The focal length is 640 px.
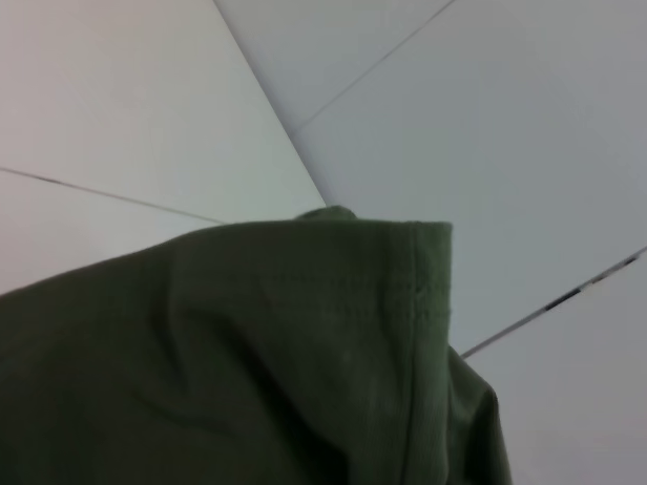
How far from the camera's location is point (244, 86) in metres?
0.877

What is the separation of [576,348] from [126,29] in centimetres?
58.8

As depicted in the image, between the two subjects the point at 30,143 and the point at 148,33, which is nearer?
the point at 30,143

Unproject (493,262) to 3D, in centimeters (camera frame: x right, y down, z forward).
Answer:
(20.1, 2.4, 76.5)

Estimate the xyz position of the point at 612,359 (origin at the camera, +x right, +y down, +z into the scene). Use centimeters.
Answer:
(31.1, 12.6, 69.7)

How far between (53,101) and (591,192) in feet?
1.826

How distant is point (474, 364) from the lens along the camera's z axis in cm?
76.7

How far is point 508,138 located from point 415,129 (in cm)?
11.9

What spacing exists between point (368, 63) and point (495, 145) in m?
0.213

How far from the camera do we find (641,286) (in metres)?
0.690

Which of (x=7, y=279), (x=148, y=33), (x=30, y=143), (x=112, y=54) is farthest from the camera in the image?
(x=148, y=33)

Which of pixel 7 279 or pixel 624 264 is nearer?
pixel 7 279

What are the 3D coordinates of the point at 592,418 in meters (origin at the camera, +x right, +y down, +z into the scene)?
(0.291, 0.191, 0.701)

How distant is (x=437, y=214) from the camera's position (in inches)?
31.63

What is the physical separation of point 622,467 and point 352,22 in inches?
25.16

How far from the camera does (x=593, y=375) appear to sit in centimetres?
70.4

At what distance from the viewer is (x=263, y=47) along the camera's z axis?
950 millimetres

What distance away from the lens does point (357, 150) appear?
2.833ft

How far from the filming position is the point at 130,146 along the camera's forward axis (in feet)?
1.727

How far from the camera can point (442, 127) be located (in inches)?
31.93

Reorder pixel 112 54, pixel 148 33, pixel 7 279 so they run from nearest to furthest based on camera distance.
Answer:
pixel 7 279, pixel 112 54, pixel 148 33

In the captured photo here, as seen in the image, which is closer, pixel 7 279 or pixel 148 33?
pixel 7 279

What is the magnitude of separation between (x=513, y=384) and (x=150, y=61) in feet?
1.755
